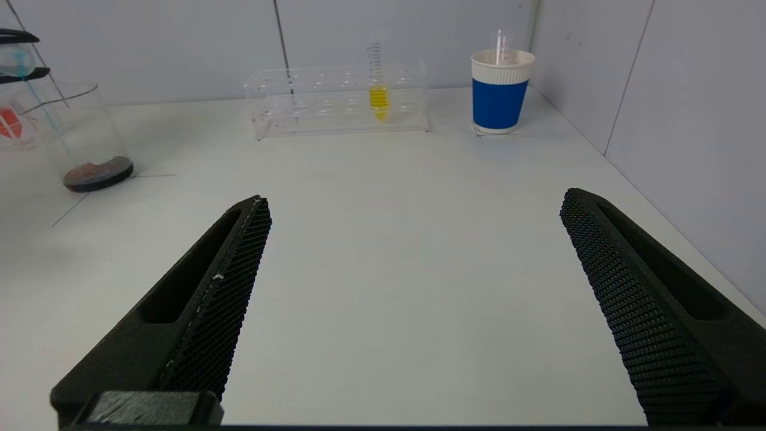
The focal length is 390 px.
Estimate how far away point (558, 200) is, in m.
0.387
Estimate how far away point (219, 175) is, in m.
0.457
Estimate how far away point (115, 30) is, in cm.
60.8
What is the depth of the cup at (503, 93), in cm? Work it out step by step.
Real span ≈ 10.6 cm
Opposite edges: (503, 50), (503, 133)
Span in pixels = 133 - 50 = 83 px
Distance = focal length × real span / span in pixels = 390 × 10.6 / 83 = 49.8 cm
